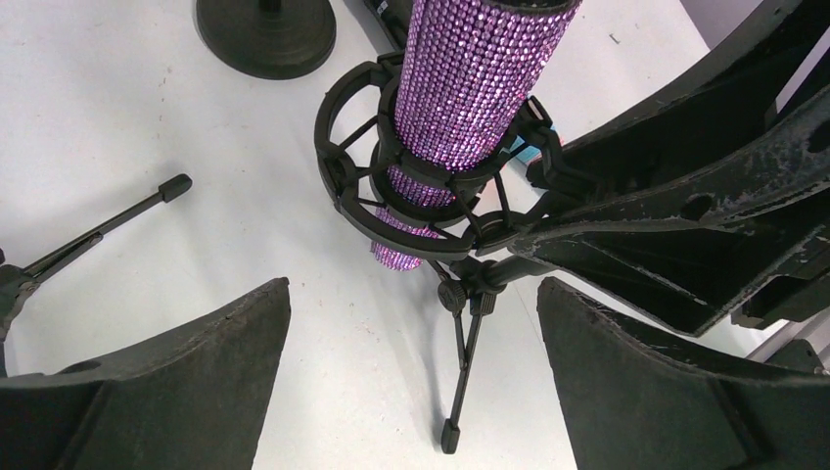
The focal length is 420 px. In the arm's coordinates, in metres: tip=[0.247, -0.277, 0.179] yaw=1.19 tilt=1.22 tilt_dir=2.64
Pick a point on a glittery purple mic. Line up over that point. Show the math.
Glittery purple mic: pixel (483, 43)
Spot straight below the gripper: (342, 334)
Gap right in the picture: about -0.003 m
Gap up in the picture: about 0.050 m
Picture right, in the arm's axes = (cos(yaw), sin(yaw)) = (cos(1.19), sin(1.19)) = (0.372, 0.928)
Picture up, in the arm's axes = (-sin(yaw), cos(yaw)) = (-0.928, 0.372)
Move = gap right * picture right + gap up * picture up = -0.003 * (0.372, 0.928) + 0.050 * (-0.928, 0.372) = (-0.048, 0.016) m
Goal = tip + move = (0.247, -0.277) + (-0.048, 0.016) = (0.199, -0.261) m
Distance to move = sqrt((-0.048)^2 + 0.016^2) = 0.051 m
Already lined up (within 0.02 m)? 0.051 >= 0.02, so no
